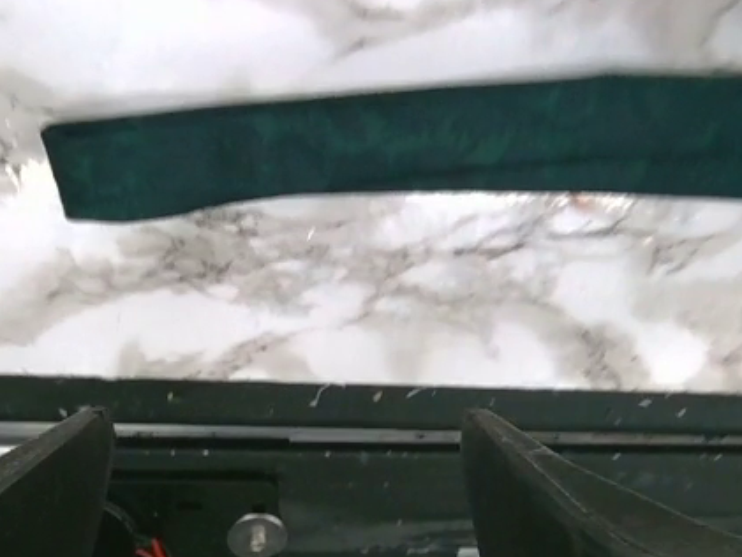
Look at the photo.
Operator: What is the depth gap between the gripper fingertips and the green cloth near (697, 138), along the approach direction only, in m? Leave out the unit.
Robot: 0.153
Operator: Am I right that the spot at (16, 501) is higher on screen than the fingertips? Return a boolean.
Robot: false
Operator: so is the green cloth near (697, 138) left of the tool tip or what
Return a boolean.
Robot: false
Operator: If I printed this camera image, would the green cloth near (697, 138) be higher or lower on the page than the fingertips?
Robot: higher
